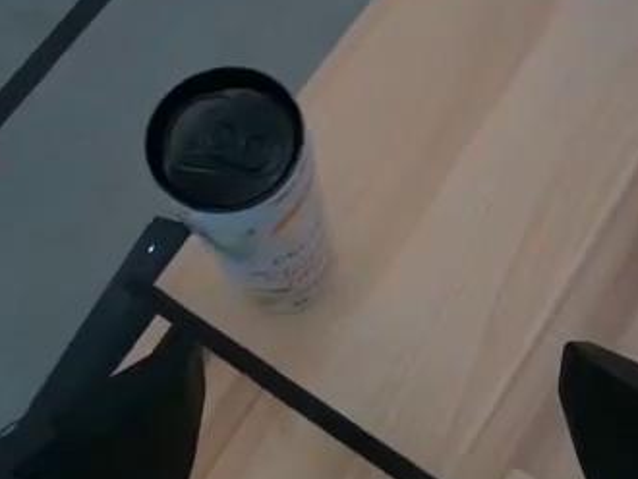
Prompt: Along the tool's pointing axis, how far past the tip is the can (mm)? Format: JSON
Response: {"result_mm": 107}

Prompt: Along the tool's pointing axis, how far past the tip is the black frame bar (mm)? Format: JSON
Response: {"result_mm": 199}

Prompt: How far left or right should I steer the arm to line up with the can (mm)? Format: JSON Positive means right.
Response: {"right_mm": -44}

Prompt: On which side, left or right, of the fingers is the black frame bar? Format: JSON
Response: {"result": "left"}

